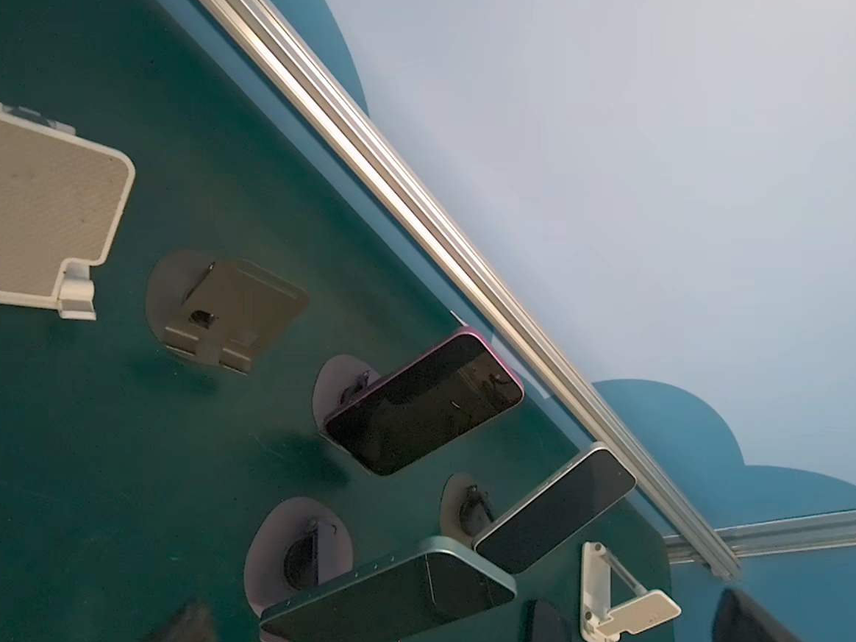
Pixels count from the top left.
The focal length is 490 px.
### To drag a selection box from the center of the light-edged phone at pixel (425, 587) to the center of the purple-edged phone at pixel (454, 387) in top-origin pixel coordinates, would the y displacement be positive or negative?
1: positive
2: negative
2

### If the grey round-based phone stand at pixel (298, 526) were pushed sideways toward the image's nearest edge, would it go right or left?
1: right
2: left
2

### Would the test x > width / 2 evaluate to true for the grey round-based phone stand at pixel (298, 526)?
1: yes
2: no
2

